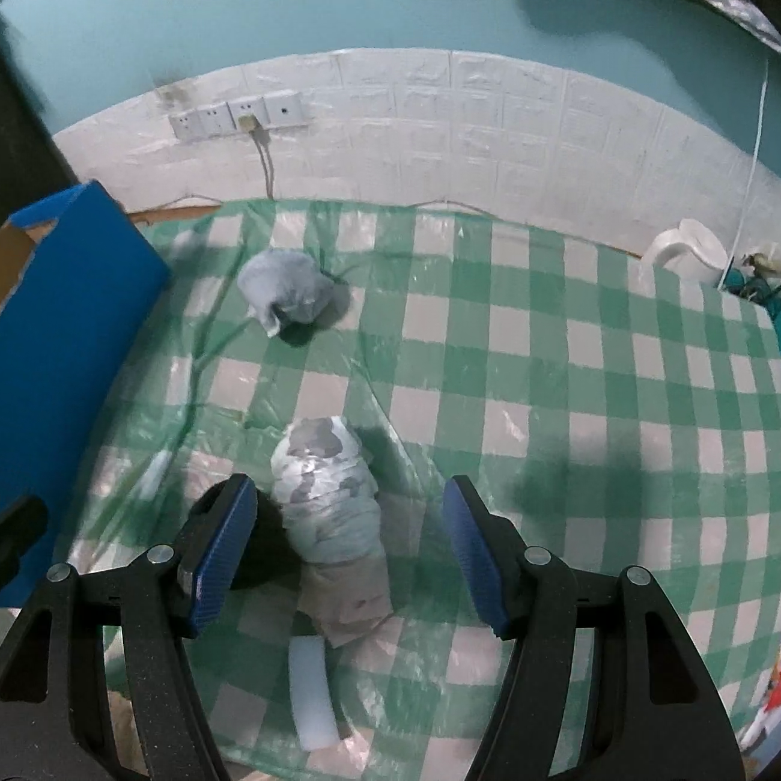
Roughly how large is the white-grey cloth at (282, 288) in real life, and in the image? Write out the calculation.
True size: about 5.1 cm
Endpoints: (254, 317), (312, 259)
Apparent size = sqrt((312 - 254)^2 + (317 - 259)^2) = 82 px
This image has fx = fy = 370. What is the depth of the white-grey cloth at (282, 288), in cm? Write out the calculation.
Depth = focal length * true size / apparent size = 370 * 5.1 / 82 = 23.0 cm
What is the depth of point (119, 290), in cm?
22.7
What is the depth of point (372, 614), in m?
0.159
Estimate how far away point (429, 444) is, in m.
0.217
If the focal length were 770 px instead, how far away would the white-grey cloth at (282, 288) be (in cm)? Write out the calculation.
Depth = focal length * true size / apparent size = 770 * 5.1 / 82 = 47.9 cm
